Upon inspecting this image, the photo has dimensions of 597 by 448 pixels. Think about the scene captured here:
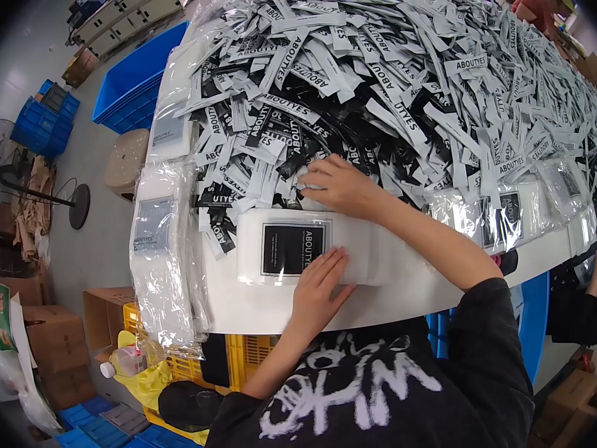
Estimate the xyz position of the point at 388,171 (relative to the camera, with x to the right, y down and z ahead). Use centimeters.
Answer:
(15.2, -8.9, 36.3)

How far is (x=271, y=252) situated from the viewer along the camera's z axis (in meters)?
0.37

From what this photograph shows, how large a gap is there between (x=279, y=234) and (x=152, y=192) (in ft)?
0.81

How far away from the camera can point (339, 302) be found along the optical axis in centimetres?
33.2

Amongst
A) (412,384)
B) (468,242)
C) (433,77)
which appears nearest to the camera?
(412,384)

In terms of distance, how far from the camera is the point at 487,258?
0.24 metres

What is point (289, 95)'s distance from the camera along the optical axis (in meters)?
0.33

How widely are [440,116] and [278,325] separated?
45.0 centimetres

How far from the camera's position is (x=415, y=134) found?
0.28 metres

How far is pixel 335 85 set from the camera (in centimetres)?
28.0

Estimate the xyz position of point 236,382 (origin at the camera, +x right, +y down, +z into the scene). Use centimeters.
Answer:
(-15.2, 37.8, 43.9)

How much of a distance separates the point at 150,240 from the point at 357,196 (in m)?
0.34

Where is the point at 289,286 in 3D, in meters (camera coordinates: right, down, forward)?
(-0.017, 0.112, 0.400)

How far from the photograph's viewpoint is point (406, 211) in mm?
286

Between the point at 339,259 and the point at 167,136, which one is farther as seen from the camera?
the point at 167,136

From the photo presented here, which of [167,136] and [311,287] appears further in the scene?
[167,136]

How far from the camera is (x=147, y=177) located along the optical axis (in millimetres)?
357

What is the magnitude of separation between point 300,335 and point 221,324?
6.59 inches

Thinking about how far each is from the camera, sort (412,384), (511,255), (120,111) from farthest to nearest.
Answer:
(120,111) > (511,255) > (412,384)

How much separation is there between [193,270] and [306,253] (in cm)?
20.9

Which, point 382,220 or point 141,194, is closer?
point 382,220

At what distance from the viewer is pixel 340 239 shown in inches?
14.25

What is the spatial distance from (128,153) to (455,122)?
45.69 inches
